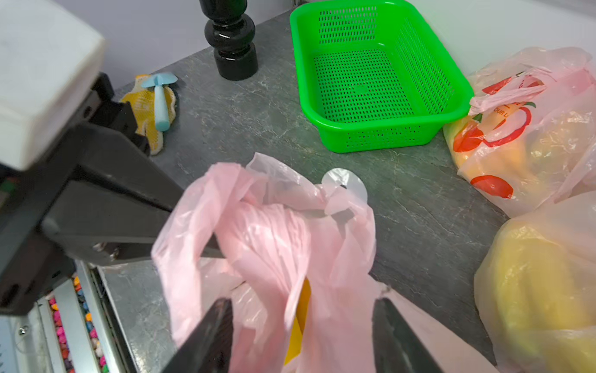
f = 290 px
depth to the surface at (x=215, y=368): 8.0 cm
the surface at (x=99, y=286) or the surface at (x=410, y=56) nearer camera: the surface at (x=99, y=286)
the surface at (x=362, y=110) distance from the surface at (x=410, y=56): 15.7 cm
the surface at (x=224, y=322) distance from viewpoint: 8.9 cm
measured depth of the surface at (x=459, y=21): 55.0 cm
